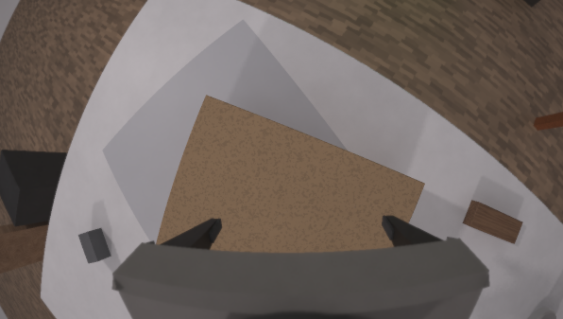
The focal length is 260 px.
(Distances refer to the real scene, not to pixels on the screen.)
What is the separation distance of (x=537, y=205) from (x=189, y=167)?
46.0cm

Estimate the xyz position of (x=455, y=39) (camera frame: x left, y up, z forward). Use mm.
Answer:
(-940, 650, 1102)

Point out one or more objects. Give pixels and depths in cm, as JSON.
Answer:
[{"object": "block", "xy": [492, 221], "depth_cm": 24.3}, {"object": "box", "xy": [281, 187], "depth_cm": 22.8}]

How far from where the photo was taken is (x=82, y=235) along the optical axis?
323 mm

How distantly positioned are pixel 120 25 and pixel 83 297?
5.805 feet

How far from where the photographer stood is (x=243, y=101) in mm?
313

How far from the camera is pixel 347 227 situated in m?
0.219

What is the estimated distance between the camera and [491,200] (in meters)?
0.262

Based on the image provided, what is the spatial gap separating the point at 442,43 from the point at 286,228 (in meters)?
1.401

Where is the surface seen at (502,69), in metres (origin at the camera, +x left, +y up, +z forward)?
(-1.241, 0.502, 1.052)

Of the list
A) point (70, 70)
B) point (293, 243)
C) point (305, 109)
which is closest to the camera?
point (293, 243)

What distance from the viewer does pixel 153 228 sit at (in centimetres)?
33.4

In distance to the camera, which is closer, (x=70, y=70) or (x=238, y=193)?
(x=238, y=193)

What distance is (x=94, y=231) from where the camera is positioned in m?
0.336

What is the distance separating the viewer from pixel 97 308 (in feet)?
1.184

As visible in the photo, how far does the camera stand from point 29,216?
807 millimetres

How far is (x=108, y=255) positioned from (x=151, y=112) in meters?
0.240

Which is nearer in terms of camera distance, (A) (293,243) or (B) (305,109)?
(A) (293,243)
